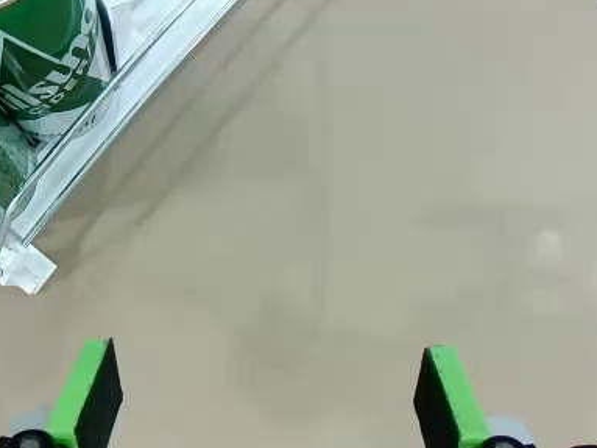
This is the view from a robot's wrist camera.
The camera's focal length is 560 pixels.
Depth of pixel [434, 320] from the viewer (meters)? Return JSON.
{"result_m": 0.283}
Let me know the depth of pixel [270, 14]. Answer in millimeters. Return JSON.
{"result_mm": 281}
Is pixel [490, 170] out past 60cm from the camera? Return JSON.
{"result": false}
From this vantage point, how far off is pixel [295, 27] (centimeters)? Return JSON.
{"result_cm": 28.4}
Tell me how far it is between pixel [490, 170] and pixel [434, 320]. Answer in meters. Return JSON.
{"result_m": 0.088}
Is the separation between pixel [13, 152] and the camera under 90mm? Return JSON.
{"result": false}
